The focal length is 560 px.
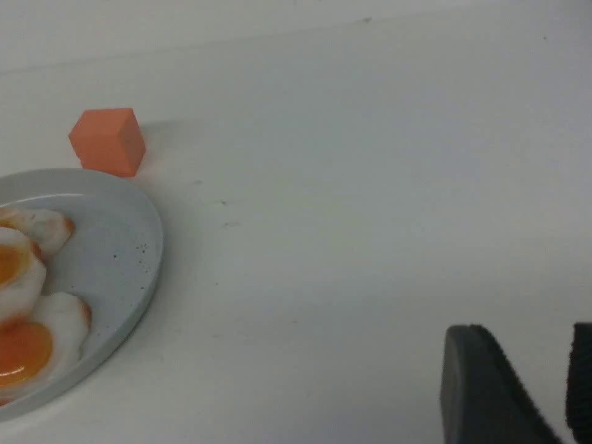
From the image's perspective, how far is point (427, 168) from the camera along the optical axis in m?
0.361

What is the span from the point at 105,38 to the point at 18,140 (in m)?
0.153

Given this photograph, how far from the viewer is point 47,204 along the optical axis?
1.229 ft

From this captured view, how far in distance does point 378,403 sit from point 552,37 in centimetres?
37.1

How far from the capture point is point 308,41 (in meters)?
0.515

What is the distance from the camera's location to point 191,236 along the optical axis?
1.114ft

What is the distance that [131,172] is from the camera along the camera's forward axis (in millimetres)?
395

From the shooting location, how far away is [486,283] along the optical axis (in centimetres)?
29.0

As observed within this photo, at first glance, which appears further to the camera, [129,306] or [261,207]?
[261,207]

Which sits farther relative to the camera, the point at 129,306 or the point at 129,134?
the point at 129,134

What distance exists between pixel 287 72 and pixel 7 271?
0.273 metres

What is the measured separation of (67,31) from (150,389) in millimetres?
406

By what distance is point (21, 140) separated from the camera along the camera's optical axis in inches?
17.69

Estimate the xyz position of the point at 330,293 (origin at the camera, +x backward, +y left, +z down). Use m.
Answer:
(-0.296, -0.018, 0.038)

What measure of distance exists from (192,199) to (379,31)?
10.34 inches

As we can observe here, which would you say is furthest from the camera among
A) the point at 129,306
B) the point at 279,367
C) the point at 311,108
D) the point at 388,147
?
the point at 311,108

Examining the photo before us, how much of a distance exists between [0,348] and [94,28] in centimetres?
36.4

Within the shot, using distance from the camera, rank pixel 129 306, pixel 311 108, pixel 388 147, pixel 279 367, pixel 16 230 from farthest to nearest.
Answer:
pixel 311 108 → pixel 388 147 → pixel 16 230 → pixel 129 306 → pixel 279 367

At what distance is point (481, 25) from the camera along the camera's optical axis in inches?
19.72

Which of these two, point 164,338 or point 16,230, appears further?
point 16,230

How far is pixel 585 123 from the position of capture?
378 mm

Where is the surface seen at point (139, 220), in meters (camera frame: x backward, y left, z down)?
(-0.348, 0.097, -0.001)

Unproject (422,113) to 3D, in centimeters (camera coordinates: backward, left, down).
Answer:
(-40.8, -9.2, -7.9)
